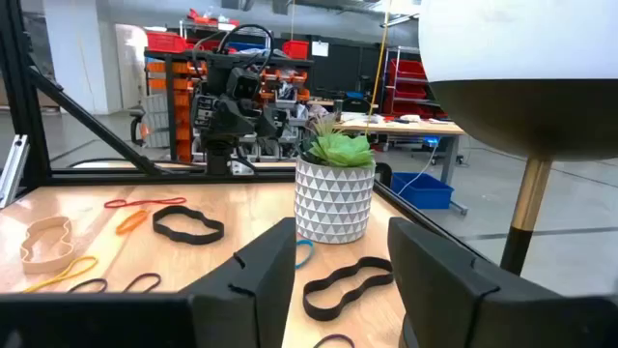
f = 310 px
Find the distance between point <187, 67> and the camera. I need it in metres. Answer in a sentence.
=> Its depth is about 2.56 m.
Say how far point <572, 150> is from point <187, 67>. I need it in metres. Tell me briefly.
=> approx 2.78 m
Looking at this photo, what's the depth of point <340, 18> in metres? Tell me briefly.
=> Around 4.86 m.
